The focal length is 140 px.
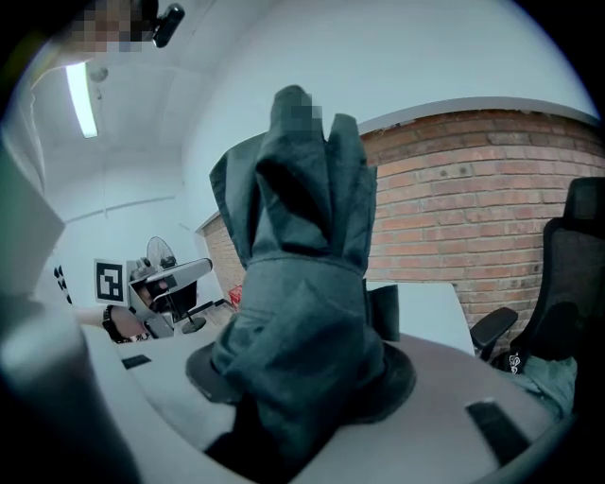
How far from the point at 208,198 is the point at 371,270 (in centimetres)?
164.5

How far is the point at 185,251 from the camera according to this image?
6.536 feet

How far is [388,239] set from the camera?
0.578 metres

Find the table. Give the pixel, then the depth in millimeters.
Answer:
(427,307), 385 millimeters

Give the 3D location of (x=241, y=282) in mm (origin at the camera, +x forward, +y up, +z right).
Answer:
(1610, -431, -733)

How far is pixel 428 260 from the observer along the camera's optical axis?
48.7 centimetres

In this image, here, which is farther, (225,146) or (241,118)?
(225,146)

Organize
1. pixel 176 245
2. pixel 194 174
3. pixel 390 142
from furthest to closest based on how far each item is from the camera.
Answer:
pixel 176 245
pixel 194 174
pixel 390 142

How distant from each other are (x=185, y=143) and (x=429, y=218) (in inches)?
121.89

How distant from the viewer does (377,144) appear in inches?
19.60

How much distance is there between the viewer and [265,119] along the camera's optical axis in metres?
0.648

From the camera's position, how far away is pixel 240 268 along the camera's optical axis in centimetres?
153.2

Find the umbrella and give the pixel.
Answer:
(298,274)

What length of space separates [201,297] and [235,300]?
135.8cm

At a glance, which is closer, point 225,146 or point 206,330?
point 225,146

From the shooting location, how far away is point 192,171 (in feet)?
5.131

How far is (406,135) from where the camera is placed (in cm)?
41.6

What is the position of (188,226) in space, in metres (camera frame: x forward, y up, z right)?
(2.030, 0.334, -1.925)

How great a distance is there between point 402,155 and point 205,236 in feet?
8.685
